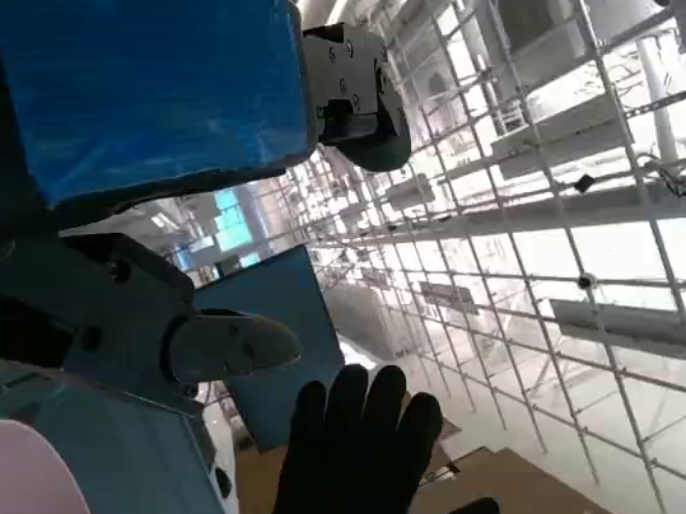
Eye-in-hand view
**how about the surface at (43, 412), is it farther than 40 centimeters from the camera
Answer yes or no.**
Yes

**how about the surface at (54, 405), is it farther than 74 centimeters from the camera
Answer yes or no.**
Yes

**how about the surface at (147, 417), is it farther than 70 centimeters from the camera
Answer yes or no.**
Yes

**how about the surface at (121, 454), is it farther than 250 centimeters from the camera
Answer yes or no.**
No

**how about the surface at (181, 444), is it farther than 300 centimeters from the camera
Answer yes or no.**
No

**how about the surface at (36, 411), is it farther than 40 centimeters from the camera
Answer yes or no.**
Yes

